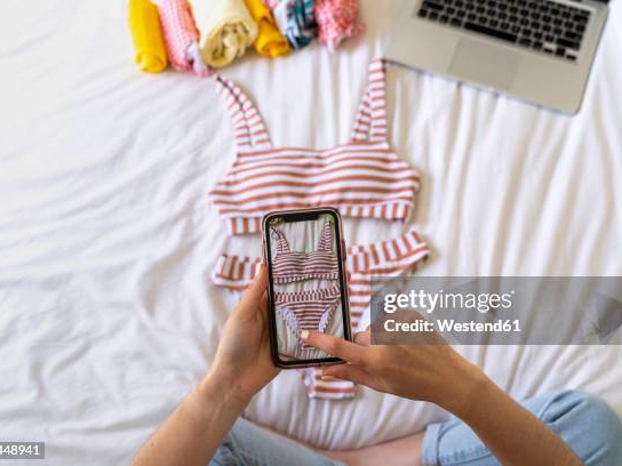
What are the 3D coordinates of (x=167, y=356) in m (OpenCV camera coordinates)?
(-0.19, 0.16, 0.82)

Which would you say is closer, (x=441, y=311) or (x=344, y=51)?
(x=441, y=311)

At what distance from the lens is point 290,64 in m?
1.01

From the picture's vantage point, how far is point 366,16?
105 cm

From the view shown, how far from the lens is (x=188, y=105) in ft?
3.24

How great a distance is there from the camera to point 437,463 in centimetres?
80

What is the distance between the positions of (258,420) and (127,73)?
0.59 metres

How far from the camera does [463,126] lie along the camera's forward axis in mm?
942

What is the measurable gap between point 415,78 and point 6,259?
67 cm

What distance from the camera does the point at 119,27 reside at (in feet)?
3.45

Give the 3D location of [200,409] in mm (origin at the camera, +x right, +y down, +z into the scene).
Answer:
(-116, 185, 658)

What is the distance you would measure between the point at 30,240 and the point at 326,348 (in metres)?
0.52

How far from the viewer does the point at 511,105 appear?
954mm

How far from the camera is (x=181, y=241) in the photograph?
89 centimetres

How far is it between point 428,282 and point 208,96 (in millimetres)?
452

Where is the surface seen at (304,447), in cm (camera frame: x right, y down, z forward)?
(-1, 27, 79)

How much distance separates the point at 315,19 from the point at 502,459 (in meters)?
0.71

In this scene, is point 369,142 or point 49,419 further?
point 369,142

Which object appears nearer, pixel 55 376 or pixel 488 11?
pixel 55 376

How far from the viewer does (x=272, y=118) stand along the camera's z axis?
0.97 meters

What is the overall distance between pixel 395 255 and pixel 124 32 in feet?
1.94
